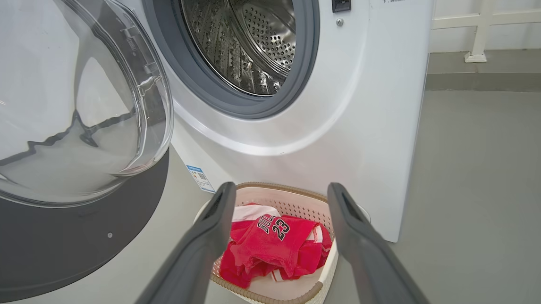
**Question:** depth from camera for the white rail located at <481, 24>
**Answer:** 913 millimetres

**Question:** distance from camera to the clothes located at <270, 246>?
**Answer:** 410 millimetres

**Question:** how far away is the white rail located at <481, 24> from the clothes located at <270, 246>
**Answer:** 1190 millimetres

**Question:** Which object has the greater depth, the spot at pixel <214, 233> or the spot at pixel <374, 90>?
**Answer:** the spot at pixel <374, 90>

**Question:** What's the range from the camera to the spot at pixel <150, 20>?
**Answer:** 461 millimetres

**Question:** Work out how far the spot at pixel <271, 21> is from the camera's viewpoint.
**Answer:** 733 millimetres

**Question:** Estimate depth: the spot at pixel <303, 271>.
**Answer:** 399 millimetres

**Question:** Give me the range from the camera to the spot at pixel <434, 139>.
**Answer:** 756 millimetres

